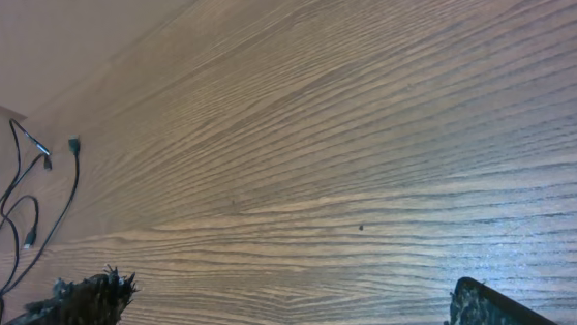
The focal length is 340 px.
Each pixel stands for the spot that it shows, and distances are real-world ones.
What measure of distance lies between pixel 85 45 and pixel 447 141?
2.292 ft

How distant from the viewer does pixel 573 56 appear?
0.652ft

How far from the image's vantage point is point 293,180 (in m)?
0.289

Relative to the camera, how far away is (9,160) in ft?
2.812

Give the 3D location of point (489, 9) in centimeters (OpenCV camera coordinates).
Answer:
(14.5, -11.0, 24.1)

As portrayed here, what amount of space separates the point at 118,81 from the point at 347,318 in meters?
0.581

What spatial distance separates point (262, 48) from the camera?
0.387 meters

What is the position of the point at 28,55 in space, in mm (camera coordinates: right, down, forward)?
(-538, -221, 694)

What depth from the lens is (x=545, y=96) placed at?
199mm

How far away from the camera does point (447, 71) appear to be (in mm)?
243

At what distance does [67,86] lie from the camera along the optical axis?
0.781 m

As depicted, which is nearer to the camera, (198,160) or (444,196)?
(444,196)

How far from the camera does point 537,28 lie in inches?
8.53

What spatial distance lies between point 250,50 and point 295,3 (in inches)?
2.84

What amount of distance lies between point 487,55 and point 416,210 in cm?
11.8

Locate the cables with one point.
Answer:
(71, 146)

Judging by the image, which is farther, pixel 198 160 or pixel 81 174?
pixel 81 174

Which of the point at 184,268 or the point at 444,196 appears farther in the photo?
the point at 184,268
